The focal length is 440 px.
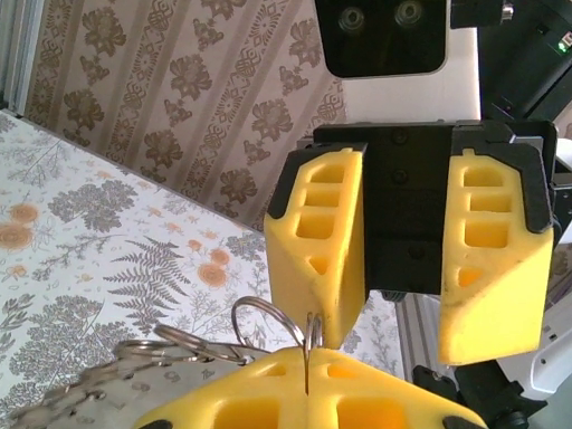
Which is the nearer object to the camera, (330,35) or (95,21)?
(330,35)

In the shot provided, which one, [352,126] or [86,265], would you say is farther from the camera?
[86,265]

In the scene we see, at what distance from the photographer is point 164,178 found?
77.2cm

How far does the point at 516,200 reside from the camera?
115 millimetres

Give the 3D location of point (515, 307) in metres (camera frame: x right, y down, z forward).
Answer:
(0.054, 0.022, 0.101)

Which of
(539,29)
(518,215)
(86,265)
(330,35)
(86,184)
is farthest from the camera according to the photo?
(86,184)

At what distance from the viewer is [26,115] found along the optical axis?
2.428 feet

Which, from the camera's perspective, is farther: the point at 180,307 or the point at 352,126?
the point at 180,307

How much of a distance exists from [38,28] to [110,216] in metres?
0.32

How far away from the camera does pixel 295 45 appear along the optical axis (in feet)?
2.07

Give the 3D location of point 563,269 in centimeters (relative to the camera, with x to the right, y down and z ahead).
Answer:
(51.2, 10.2, 78.2)

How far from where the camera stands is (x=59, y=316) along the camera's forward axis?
449mm

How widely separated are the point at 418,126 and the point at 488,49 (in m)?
0.09

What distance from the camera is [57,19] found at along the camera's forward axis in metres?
0.65

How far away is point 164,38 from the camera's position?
64.8 cm

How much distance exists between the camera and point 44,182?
58.3 cm

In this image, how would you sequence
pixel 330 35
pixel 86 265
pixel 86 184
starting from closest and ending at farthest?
pixel 330 35
pixel 86 265
pixel 86 184

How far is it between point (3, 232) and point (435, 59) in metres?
0.51

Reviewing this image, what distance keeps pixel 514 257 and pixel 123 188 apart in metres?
0.62

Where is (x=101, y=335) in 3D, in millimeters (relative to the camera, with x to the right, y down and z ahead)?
(-190, 125, 453)

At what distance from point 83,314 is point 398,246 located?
400 mm

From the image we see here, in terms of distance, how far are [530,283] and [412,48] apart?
0.09 metres

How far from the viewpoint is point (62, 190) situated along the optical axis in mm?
587
